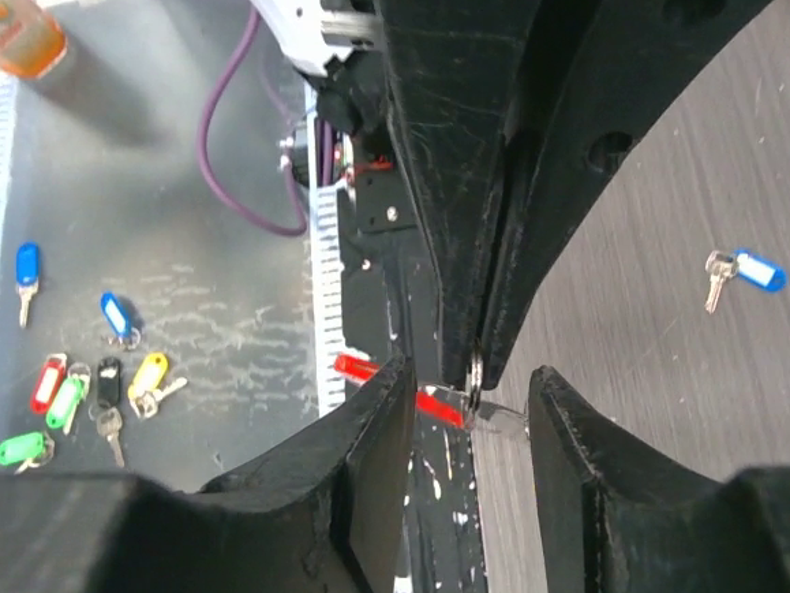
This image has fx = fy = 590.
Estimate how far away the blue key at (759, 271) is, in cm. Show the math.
True size ≈ 4.2 cm
Edge pixels: (737, 261), (785, 284)
Size in pixels = sqrt((785 - 737)^2 + (284 - 261)^2) = 53 px
Depth = focal length * true size / size in pixels = 590 * 4.2 / 53 = 46.8 cm
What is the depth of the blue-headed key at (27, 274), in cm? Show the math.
True size ≈ 8.1 cm
Edge pixels: (27, 242), (27, 321)
Size in pixels = 321 - 242 = 79 px
Depth = focal length * true size / size in pixels = 590 * 8.1 / 79 = 60.5 cm
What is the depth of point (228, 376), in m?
0.53
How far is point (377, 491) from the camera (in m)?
0.10
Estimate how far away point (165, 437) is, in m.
0.52
